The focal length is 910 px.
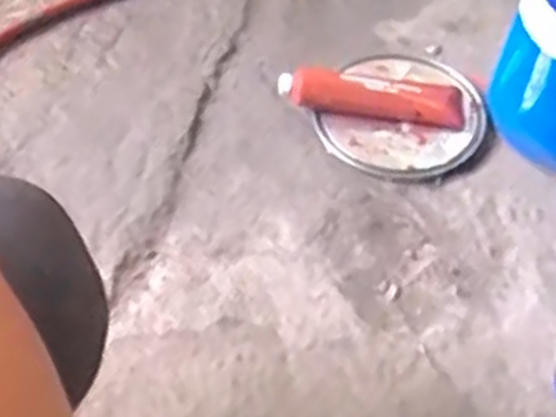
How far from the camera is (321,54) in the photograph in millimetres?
889

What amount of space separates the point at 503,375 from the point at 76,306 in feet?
1.200

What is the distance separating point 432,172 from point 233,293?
0.670 feet

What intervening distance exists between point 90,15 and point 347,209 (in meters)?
0.331

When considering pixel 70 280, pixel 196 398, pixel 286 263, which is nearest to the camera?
pixel 70 280

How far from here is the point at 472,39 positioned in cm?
90.7

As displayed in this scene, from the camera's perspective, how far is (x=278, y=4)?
92.4 centimetres

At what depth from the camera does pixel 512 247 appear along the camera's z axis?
2.446 ft

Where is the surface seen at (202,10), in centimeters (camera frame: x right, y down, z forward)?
(-7.4, -19.7, 90.4)

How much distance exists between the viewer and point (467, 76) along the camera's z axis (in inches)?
33.45

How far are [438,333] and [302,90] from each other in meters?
0.252

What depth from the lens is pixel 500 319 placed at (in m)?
0.718

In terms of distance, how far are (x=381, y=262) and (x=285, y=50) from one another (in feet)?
0.833

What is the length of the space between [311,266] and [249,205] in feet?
0.255

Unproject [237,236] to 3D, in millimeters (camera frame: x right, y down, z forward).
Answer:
(-33, 23, 747)

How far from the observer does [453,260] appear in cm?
75.1

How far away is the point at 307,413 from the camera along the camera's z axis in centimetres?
66.0

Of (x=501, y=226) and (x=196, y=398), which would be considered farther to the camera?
(x=501, y=226)

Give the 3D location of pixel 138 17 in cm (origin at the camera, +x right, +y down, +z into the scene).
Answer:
(-13.6, -18.7, 89.1)

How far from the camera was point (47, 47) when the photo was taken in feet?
2.831

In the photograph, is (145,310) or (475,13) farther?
(475,13)

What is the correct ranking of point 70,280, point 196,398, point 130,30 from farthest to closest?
1. point 130,30
2. point 196,398
3. point 70,280
